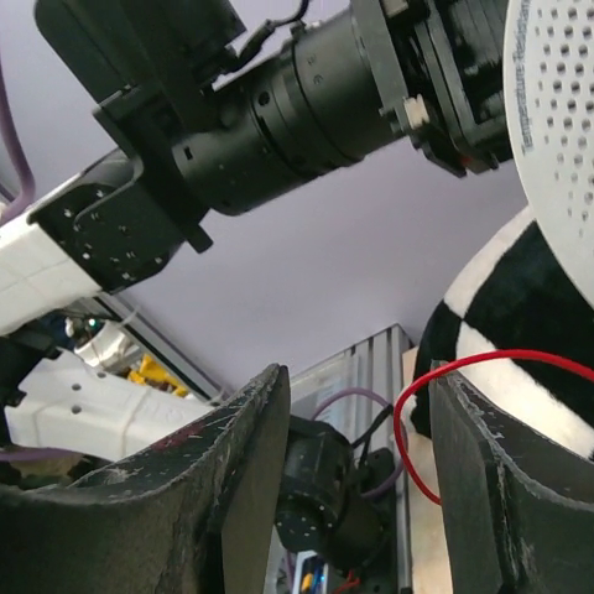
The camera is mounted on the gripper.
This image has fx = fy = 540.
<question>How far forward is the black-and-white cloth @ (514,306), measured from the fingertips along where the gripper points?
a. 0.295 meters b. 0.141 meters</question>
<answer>b.</answer>
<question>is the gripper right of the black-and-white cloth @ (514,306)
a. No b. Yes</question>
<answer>a.</answer>
